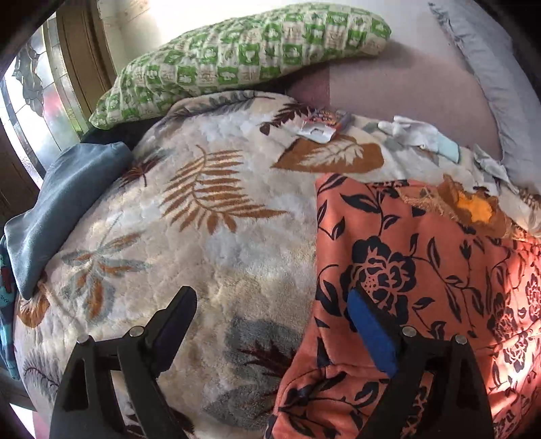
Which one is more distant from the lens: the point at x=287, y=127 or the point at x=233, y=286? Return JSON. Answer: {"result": "point at x=287, y=127"}
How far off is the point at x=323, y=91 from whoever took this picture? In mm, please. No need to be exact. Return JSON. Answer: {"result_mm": 342}
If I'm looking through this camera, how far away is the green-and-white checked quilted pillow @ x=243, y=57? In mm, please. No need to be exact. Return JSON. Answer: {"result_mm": 263}
